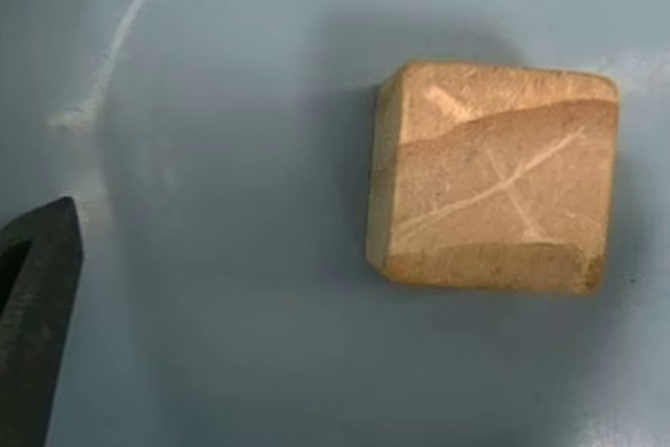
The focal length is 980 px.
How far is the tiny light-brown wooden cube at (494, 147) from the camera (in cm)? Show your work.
Real size ≈ 2.6 cm
Edges: (483, 288), (501, 67)
Apparent size = √((501 - 483)² + (288 - 67)²) = 222 px
Distance from the camera = focal length × real size / apparent size = 980 × 2.6 / 222 = 11.5 cm
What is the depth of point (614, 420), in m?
0.14
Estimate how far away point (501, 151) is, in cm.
11.6
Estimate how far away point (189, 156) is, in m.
0.14
